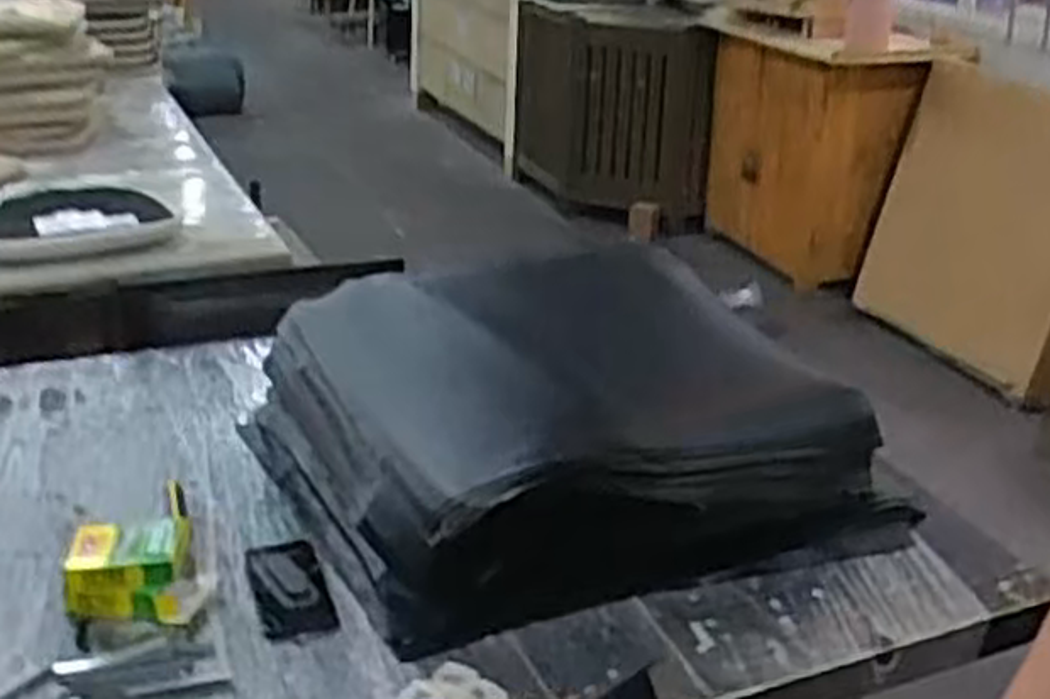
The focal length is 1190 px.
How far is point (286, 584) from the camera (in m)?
1.35
